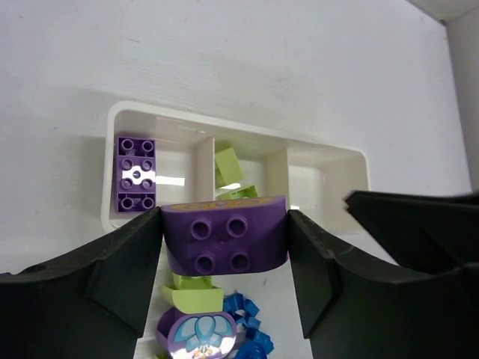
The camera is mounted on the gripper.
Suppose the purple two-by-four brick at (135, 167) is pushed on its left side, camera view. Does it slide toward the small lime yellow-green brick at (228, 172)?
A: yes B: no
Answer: A: yes
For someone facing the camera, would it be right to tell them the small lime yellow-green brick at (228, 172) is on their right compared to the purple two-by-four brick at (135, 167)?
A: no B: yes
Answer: A: no
